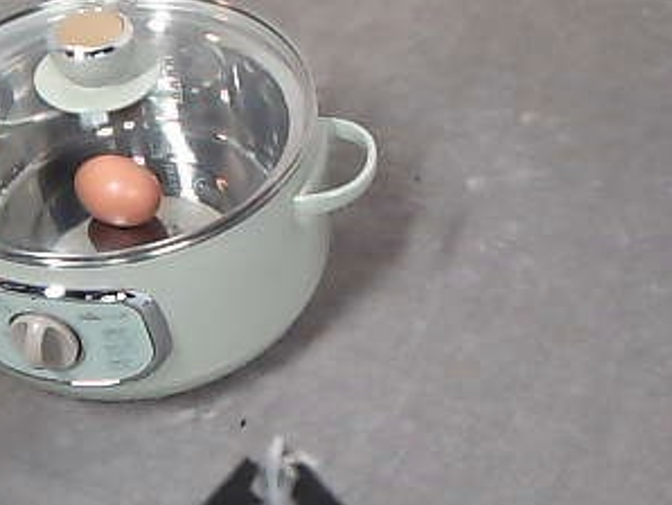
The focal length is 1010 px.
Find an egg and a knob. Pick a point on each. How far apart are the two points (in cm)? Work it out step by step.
Egg: pixel (116, 188), depth: about 61.2 cm
Knob: pixel (46, 339), depth: about 52.7 cm
Difference in the image plane: about 9.0 cm
Depth difference = 61.2 - 52.7 = 8.5 cm
Distance = sqrt(difference in the image plane^2 + depth difference^2) = sqrt(9.0^2 + 8.5^2) = 12.4 cm
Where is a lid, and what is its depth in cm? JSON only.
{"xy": [181, 84], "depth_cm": 64.0}
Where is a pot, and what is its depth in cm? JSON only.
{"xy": [46, 264], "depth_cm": 51.0}
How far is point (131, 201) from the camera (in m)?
0.614
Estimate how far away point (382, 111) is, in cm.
77.2
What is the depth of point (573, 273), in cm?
65.7
